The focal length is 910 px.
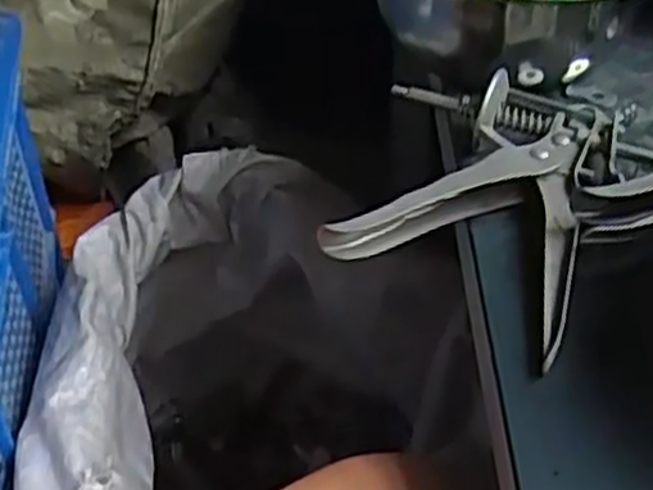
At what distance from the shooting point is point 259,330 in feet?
2.558

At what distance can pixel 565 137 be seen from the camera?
0.426 meters

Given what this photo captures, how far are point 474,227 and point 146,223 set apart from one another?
0.354 metres

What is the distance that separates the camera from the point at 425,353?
675 millimetres

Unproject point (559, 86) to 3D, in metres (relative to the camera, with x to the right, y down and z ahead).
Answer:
(0.126, -0.086, 0.490)

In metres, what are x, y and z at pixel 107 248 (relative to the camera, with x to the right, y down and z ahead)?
(-0.164, 0.002, 0.691)

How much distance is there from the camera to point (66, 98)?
1.031 m

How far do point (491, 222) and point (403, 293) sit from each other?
0.771ft

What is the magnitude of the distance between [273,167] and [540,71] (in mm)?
273

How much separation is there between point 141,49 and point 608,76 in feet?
2.000

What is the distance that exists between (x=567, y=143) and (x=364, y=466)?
0.176 meters

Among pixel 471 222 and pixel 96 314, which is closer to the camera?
pixel 471 222

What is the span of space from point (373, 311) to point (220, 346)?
18.0 centimetres

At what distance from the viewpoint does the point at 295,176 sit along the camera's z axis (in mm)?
702

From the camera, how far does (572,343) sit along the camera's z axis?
0.360m

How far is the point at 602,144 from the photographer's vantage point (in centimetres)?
42.7

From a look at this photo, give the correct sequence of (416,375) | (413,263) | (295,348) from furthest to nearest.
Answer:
(295,348) → (416,375) → (413,263)

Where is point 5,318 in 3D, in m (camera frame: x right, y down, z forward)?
(-0.225, 0.052, 0.653)

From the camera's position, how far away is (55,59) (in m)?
1.021

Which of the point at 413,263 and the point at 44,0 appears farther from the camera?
the point at 44,0

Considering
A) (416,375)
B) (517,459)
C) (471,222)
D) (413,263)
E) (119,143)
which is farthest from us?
(119,143)

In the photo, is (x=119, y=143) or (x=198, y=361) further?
(x=119, y=143)

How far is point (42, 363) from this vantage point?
2.072 feet
